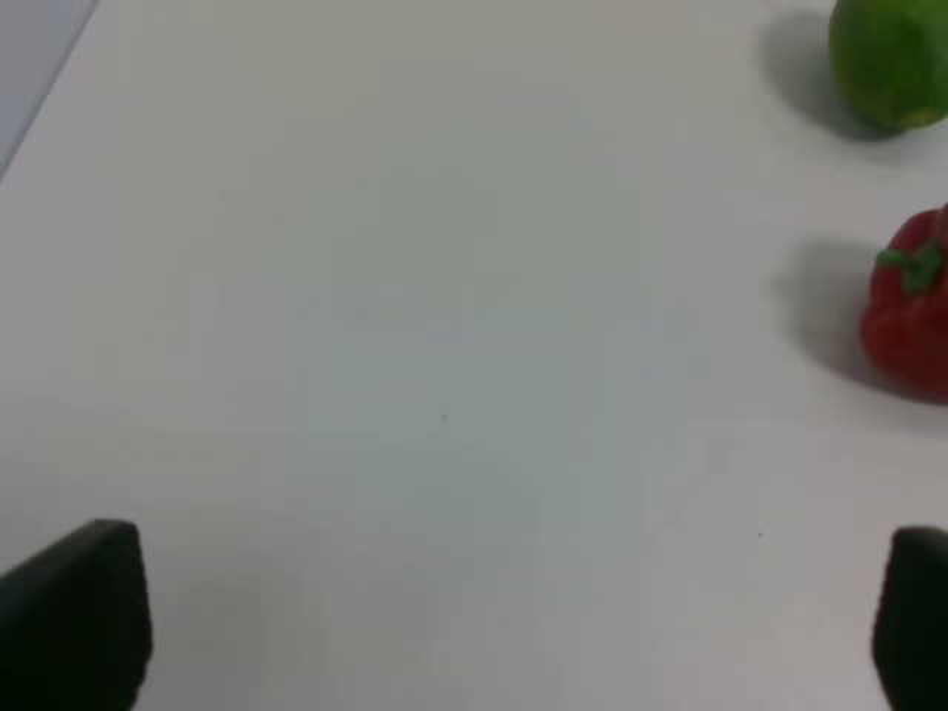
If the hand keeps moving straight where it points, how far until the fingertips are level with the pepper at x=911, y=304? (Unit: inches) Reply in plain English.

In the gripper's forward direction, the gap from the tips to the pepper at x=911, y=304 measures 9.8 inches.

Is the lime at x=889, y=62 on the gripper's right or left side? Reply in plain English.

The side of the gripper that the lime at x=889, y=62 is on is the right.

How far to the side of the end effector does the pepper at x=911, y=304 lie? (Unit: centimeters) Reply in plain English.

The sideways correction needed to align the end effector with the pepper at x=911, y=304 is 17.5 centimeters right.

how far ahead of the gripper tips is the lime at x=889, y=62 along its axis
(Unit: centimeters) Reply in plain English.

The along-axis distance from the fingertips to the lime at x=889, y=62 works out to 34.4 centimeters.

